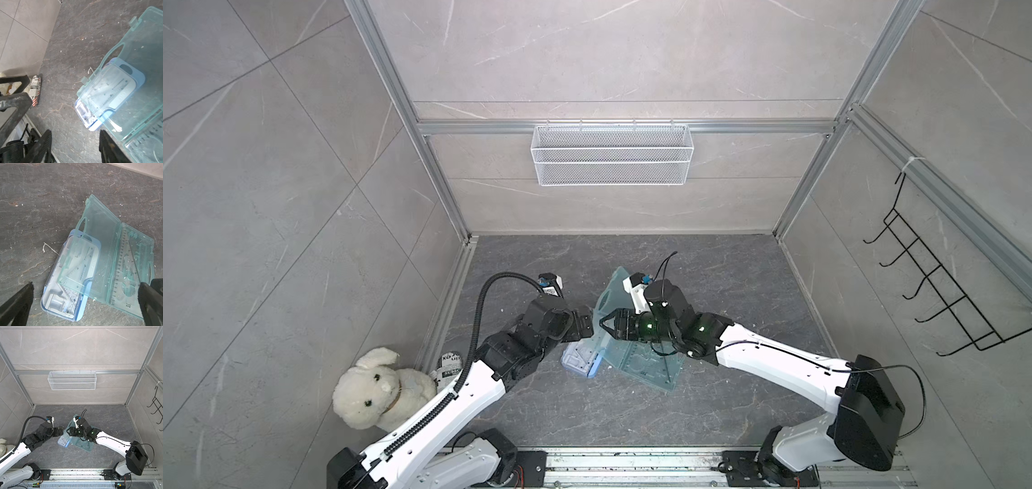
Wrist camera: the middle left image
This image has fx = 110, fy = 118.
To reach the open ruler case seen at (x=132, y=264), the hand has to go right.
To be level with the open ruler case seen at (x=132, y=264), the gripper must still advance 210 millimetres.
